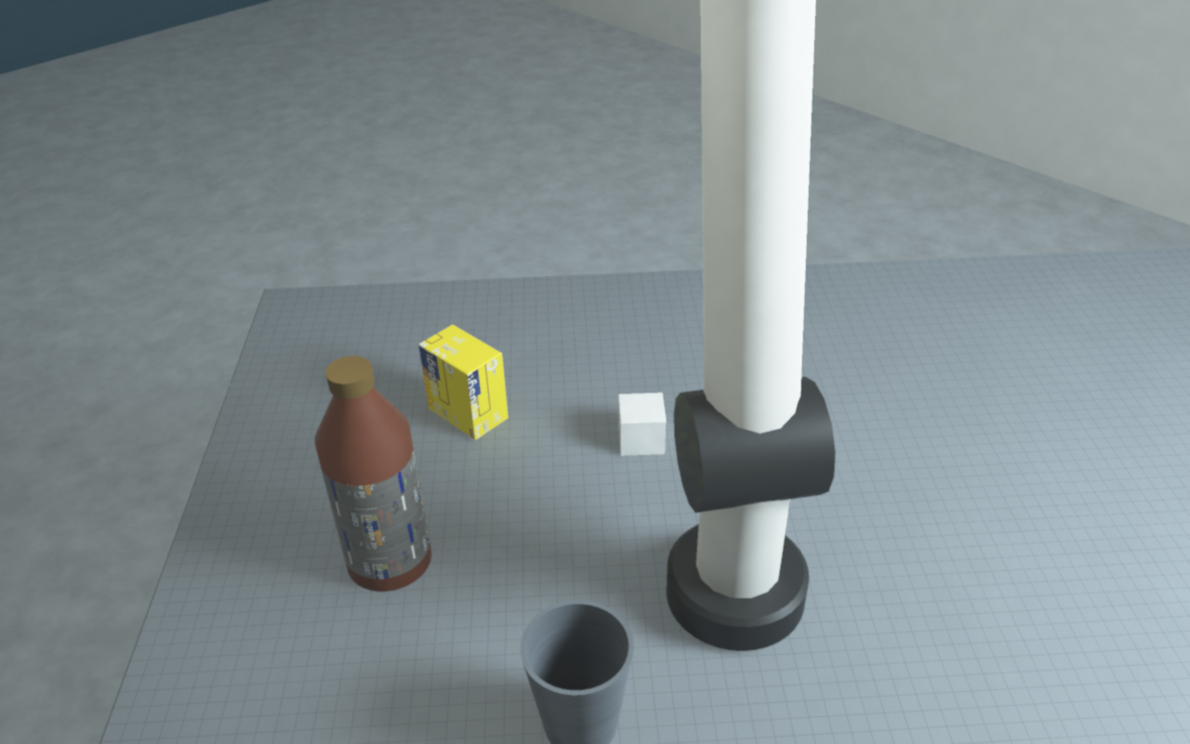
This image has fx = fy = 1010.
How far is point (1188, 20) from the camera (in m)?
2.277
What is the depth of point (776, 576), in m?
0.710
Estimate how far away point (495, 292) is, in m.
1.070
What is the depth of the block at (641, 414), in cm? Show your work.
True span ≈ 5.2 cm
Edges: (641, 393), (641, 454)
Span in pixels = 454 − 393 = 61 px
Depth = focal length × true span ÷ span in pixels = 1010 × 5.2 ÷ 61 = 86.1 cm
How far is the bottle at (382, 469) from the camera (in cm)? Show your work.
True span ≈ 6.3 cm
Edges: (325, 484), (416, 461)
Span in pixels = √((416 − 325)² + (484 − 461)²) = 94 px
Depth = focal length × true span ÷ span in pixels = 1010 × 6.3 ÷ 94 = 67.7 cm
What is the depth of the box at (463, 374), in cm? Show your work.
True span ≈ 9.8 cm
Edges: (456, 328), (474, 439)
Span in pixels = √((474 − 456)² + (439 − 328)²) = 112 px
Depth = focal length × true span ÷ span in pixels = 1010 × 9.8 ÷ 112 = 88.4 cm
